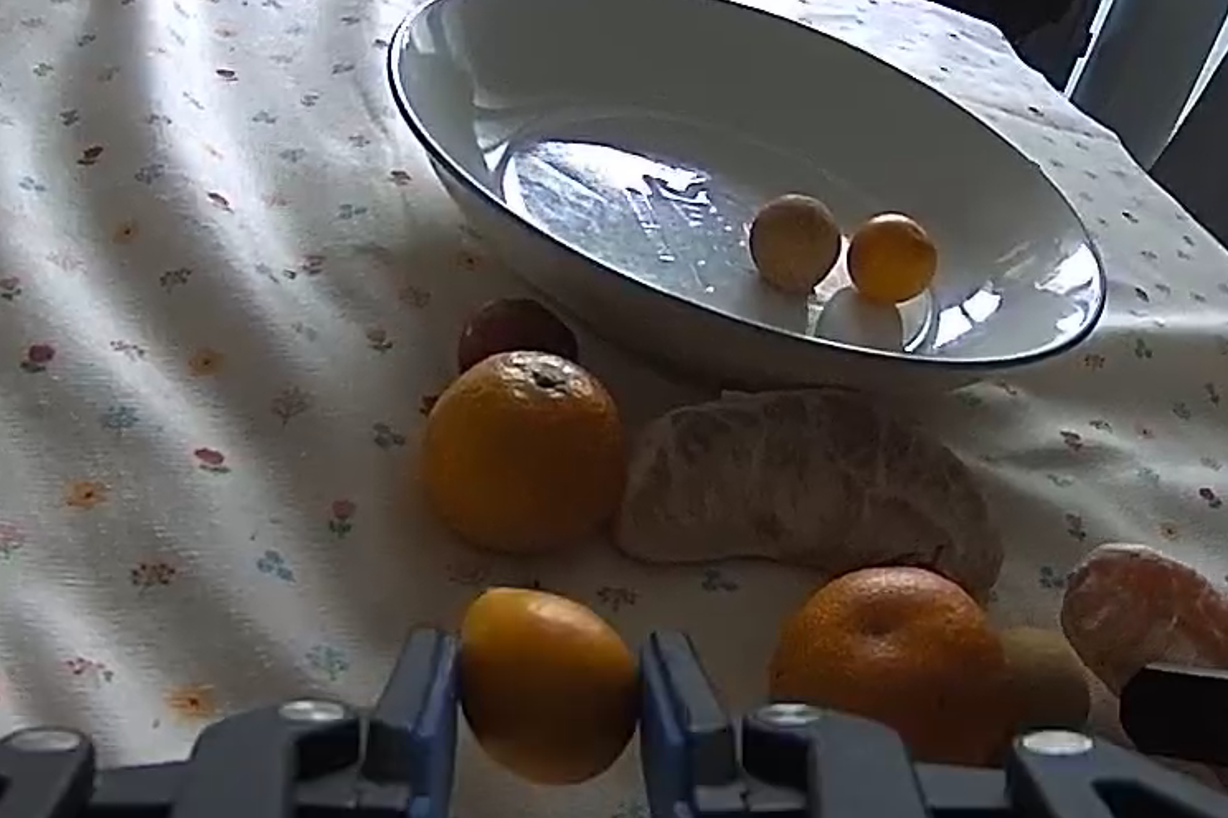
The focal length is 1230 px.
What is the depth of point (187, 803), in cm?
8.3
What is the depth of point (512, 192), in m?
0.332
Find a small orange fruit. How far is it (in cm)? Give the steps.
Position in the image: (527, 432)
Endpoints: (421, 452), (624, 452)
Size in pixels = 624 − 421 = 203 px
Actual size ≈ 3.8 cm
Depth = focal length × actual size ÷ size in pixels = 1230 × 3.8 ÷ 203 = 23.0 cm
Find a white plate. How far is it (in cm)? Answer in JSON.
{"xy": [609, 127], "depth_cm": 37.5}
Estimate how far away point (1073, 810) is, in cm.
8.0
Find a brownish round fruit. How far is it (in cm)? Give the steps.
Position in the image: (517, 320)
Endpoints: (460, 336), (568, 327)
Size in pixels = √((568 − 460)² + (336 − 327)²) = 108 px
Actual size ≈ 2.3 cm
Depth = focal length × actual size ÷ size in pixels = 1230 × 2.3 ÷ 108 = 26.2 cm
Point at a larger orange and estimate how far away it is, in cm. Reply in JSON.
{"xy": [902, 648], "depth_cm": 18.6}
